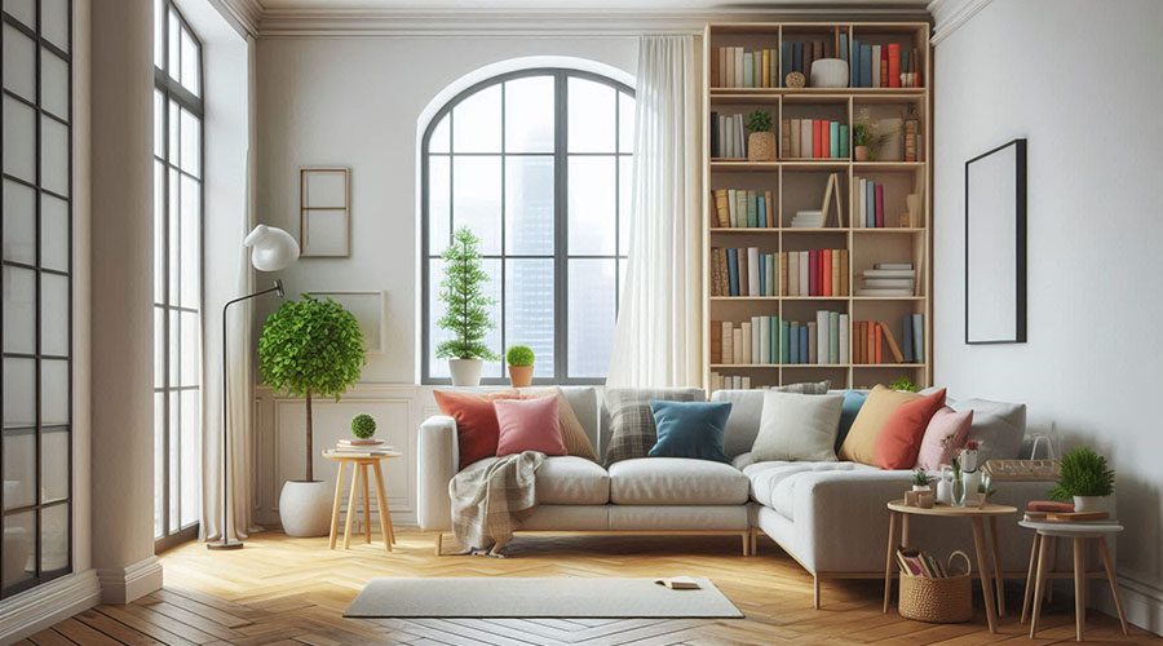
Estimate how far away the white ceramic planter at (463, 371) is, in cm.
650.0
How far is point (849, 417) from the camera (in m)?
5.76
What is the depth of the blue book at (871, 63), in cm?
653.1
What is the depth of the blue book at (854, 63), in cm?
653.1
